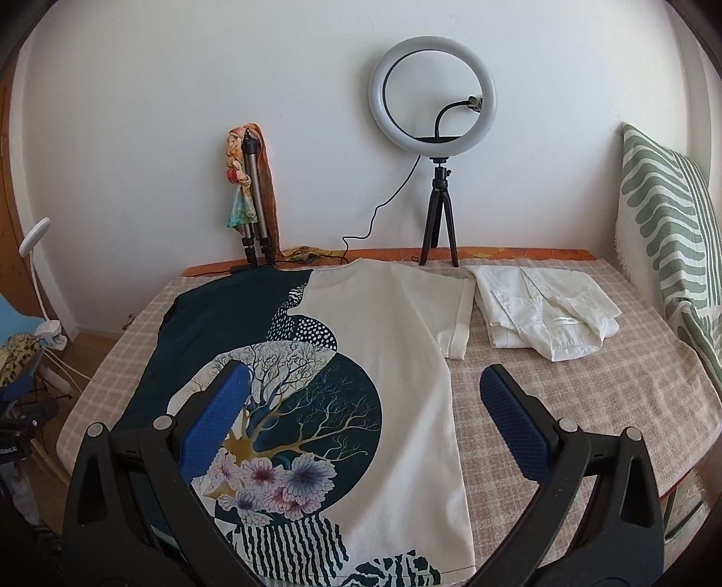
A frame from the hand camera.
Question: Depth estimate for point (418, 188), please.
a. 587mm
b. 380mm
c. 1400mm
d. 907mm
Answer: a. 587mm

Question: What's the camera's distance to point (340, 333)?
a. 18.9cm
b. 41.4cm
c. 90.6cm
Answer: b. 41.4cm

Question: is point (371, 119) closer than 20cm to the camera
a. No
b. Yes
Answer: a. No

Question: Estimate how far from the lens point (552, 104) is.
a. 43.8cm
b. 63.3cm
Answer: a. 43.8cm

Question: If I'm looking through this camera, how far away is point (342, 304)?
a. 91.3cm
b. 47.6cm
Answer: b. 47.6cm

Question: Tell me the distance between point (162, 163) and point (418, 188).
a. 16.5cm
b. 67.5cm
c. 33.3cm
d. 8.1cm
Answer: b. 67.5cm

